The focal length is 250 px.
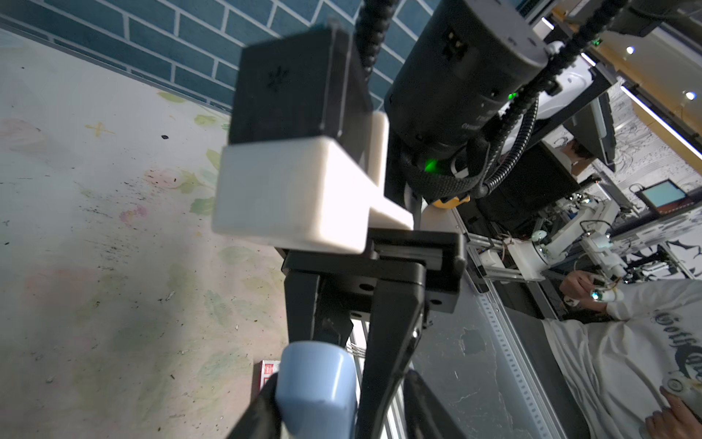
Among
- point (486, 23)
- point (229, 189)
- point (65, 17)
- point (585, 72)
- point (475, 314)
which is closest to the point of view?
point (229, 189)

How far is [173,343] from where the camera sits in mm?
255

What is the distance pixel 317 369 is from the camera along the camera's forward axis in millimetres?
74

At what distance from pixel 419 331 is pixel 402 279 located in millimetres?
26

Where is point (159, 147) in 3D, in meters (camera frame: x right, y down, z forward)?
(-0.257, -0.121, 0.348)

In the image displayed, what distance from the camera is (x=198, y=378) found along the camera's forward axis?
0.828ft

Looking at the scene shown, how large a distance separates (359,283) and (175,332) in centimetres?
24.2

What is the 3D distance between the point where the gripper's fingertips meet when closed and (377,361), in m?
0.017

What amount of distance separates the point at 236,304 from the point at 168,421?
0.118 meters

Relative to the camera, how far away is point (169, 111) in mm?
389

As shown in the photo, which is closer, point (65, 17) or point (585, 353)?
point (65, 17)

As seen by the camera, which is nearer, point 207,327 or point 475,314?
point 207,327

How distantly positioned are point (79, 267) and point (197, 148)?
0.708 feet

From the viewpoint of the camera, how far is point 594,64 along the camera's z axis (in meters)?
0.282

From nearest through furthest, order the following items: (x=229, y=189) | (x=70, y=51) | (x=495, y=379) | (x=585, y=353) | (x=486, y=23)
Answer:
1. (x=229, y=189)
2. (x=486, y=23)
3. (x=70, y=51)
4. (x=495, y=379)
5. (x=585, y=353)

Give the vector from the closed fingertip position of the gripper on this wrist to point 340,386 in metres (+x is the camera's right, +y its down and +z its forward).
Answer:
(0.000, -0.010, -0.021)

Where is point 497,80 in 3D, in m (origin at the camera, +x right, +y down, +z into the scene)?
(0.065, -0.062, 0.103)

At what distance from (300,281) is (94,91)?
435mm

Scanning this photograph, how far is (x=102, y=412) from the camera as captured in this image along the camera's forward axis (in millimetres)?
206

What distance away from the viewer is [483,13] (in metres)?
0.096

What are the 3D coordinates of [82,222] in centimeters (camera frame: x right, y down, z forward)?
(-27.3, -1.8, 26.0)

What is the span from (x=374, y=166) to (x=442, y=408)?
69mm

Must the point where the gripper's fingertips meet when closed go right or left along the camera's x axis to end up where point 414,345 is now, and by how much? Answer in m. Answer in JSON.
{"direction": "right", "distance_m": 0.032}

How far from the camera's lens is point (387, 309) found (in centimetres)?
10.3

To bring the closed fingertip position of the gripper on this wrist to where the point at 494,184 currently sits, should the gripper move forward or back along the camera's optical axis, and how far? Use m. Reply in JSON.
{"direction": "forward", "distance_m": 0.048}

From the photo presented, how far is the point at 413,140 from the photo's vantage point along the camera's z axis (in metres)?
0.143
